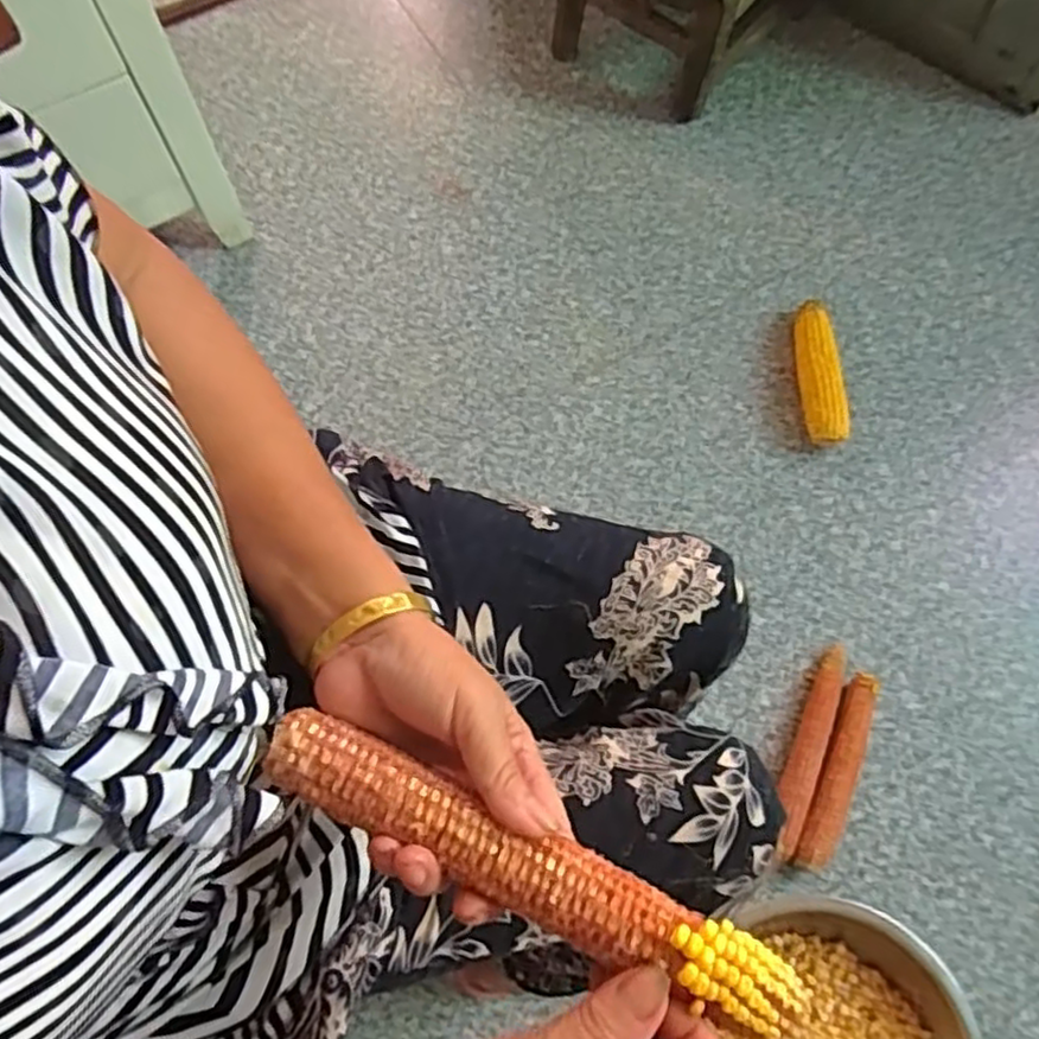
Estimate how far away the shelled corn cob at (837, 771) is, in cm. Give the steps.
Edges: (868, 675), (811, 869)
True span ≈ 21.0 cm
Apparent span = √((868 - 811)² + (869 - 675)²) = 202 px
Focal length ≈ 820 px
Distance from the camera = focal length · true span / apparent span = 820 · 21.0 / 202 = 85.2 cm
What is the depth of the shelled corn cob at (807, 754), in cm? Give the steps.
Edges: (840, 646), (779, 860)
True span ≈ 23.4 cm
Apparent span = √((840 - 779)² + (860 - 646)²) = 223 px
Distance from the camera = focal length · true span / apparent span = 820 · 23.4 / 223 = 86.0 cm
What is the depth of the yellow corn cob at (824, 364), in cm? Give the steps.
Edges: (806, 302), (831, 444)
True span ≈ 17.8 cm
Apparent span = √((831 - 806)² + (444 - 302)²) = 144 px
Distance from the camera = focal length · true span / apparent span = 820 · 17.8 / 144 = 101.4 cm
